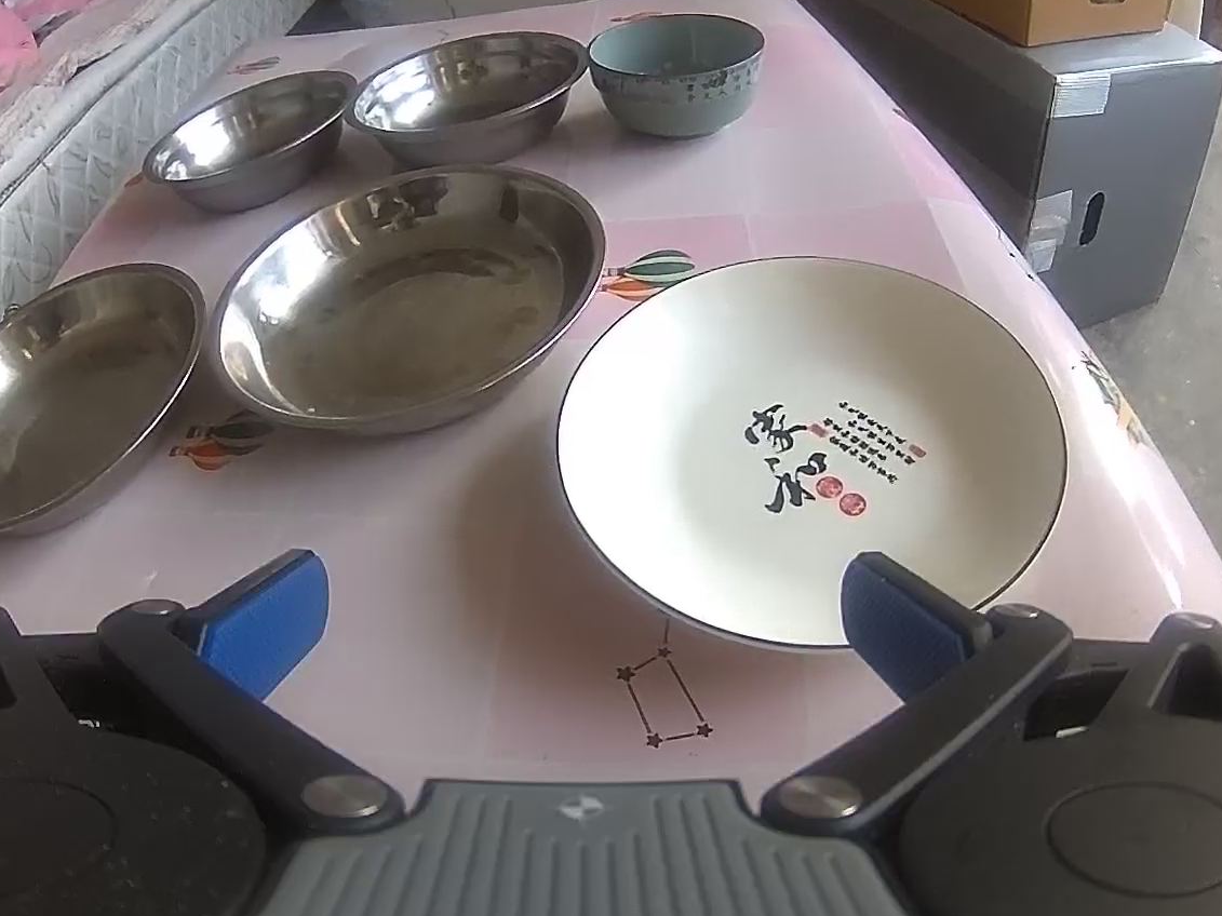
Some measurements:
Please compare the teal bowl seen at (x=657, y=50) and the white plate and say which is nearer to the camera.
The white plate is in front.
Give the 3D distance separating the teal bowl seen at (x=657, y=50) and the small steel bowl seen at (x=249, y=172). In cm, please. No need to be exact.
I'd say 29 cm.
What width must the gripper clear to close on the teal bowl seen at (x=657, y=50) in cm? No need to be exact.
My estimate is 10 cm.
